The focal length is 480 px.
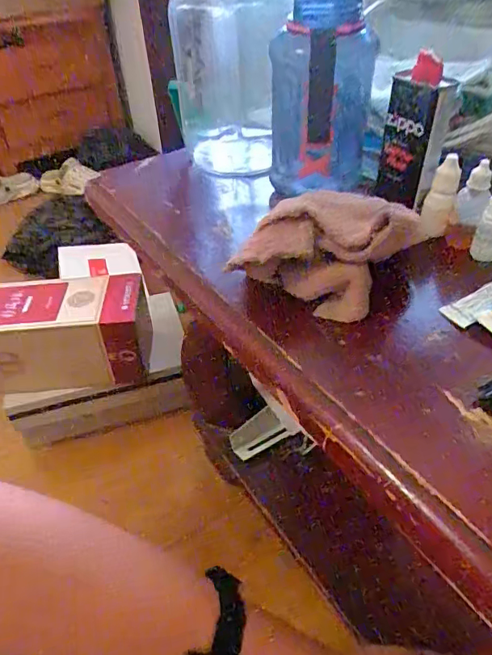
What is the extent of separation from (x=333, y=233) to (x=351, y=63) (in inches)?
6.90

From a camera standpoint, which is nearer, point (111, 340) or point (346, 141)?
point (346, 141)

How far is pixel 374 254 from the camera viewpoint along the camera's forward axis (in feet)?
1.101

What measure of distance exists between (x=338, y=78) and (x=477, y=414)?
289 millimetres

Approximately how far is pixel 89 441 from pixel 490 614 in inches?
30.65

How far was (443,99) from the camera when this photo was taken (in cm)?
36.7

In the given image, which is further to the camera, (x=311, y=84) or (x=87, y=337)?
(x=87, y=337)

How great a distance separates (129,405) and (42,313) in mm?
225

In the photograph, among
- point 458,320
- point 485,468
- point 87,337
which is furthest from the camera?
point 87,337

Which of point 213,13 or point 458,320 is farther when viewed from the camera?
point 213,13

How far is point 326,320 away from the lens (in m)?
0.346

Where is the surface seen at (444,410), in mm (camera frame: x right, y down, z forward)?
(117, 49, 283)

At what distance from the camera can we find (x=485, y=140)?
44.7 centimetres

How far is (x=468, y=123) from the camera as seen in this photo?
44.9cm

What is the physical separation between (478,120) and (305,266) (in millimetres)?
254

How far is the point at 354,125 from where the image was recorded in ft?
1.491

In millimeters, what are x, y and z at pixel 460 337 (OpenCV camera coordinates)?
(146, 7, 327)

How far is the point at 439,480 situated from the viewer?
0.803 ft

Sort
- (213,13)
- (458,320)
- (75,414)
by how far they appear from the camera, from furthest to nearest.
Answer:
(75,414)
(213,13)
(458,320)

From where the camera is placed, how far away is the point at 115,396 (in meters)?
0.842

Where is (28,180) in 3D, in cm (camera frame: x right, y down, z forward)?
(-69.0, -46.6, 151.8)

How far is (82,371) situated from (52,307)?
0.117m

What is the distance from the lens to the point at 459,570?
230mm
